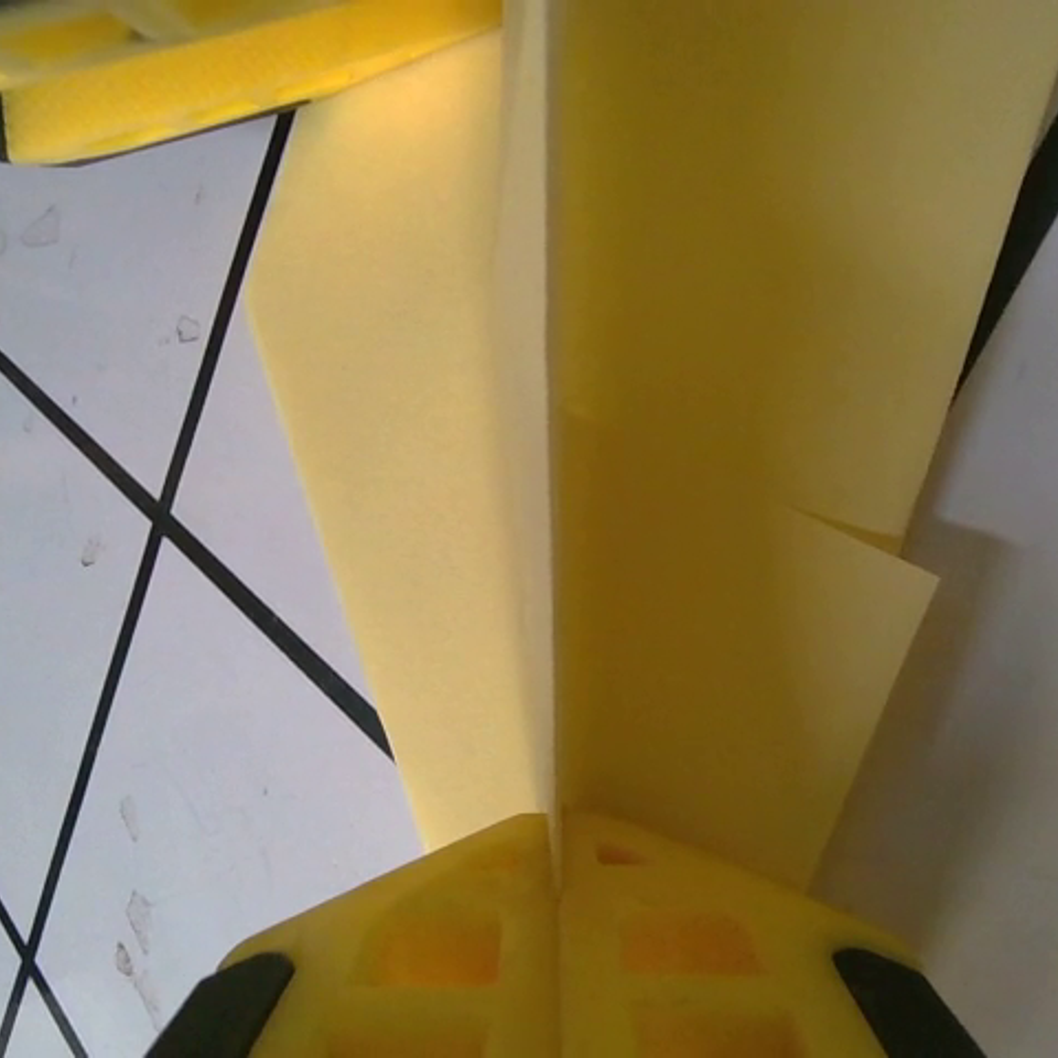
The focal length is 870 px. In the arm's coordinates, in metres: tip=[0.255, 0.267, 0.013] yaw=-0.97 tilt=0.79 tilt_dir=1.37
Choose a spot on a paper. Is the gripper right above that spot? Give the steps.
Paper: pixel (713, 331)
Spot straight below the gripper: (574, 850)
Error right in the image ≈ 0.020 m
Error up in the image ≈ 0.053 m
Image right, in the arm's axes = (cos(yaw), sin(yaw)) = (cos(-0.97), sin(-0.97)) = (0.565, -0.825)
Image up, in the arm's axes = (-sin(yaw), cos(yaw)) = (0.825, 0.565)
Move = error right × image right + error up × image up = 0.020 × (0.565, -0.825) + 0.053 × (0.825, 0.565) = (0.055, 0.013) m
New position = tip + move = (0.255, 0.267) + (0.055, 0.013) = (0.310, 0.280) m
Length of the move = √(0.055² + 0.013²) = 0.057 m
Lined up (within 0.02 m)? 0.057 ≥ 0.02, so no
